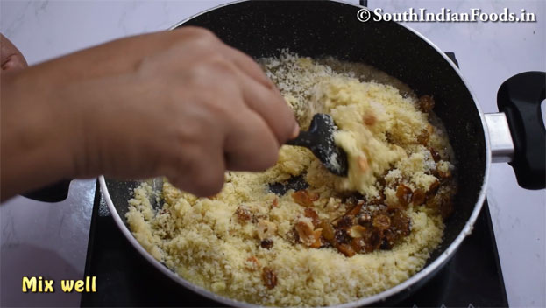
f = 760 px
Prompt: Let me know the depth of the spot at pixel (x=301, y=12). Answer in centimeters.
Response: about 59.7 centimeters

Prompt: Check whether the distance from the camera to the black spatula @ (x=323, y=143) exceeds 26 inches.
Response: no

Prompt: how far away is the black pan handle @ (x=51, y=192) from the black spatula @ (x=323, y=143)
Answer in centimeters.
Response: about 19.0 centimeters

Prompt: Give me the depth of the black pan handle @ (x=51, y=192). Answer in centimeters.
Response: about 52.6 centimeters

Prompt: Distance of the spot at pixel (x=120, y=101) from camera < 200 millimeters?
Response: no

